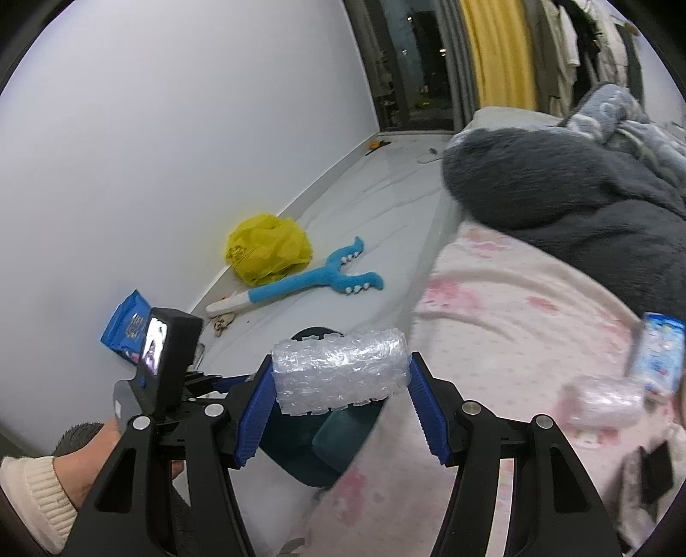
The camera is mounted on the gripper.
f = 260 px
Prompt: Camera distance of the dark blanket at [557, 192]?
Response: Around 17.2 centimetres

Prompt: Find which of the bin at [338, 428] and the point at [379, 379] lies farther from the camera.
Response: The bin at [338, 428]

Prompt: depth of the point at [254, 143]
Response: Around 99.9 centimetres

